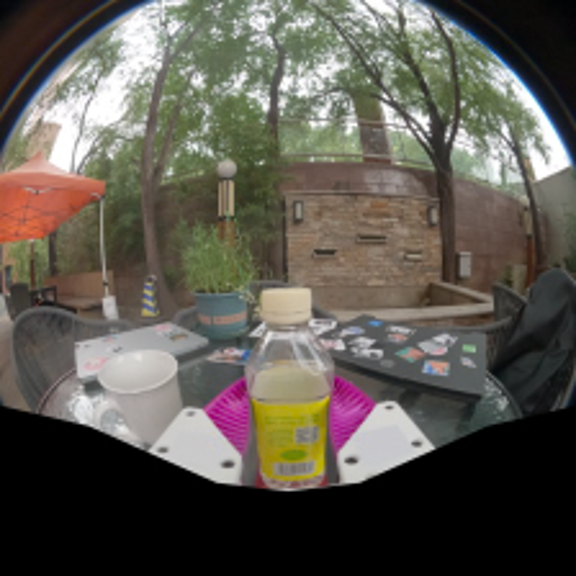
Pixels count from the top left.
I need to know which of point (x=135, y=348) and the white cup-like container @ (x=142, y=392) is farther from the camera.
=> Point (x=135, y=348).
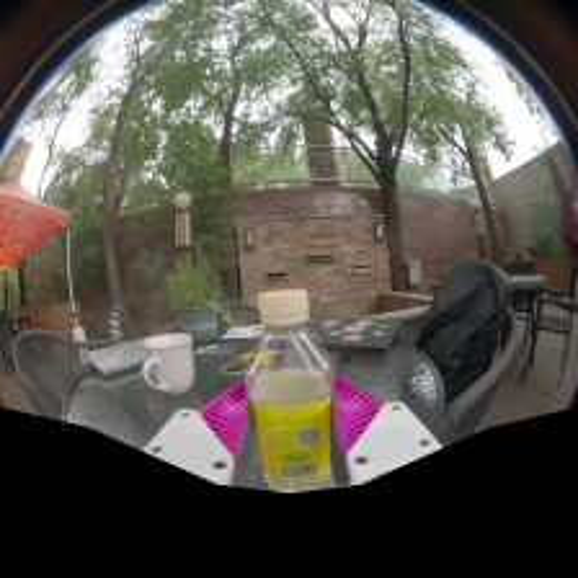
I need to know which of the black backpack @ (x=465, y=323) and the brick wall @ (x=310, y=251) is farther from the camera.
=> The brick wall.
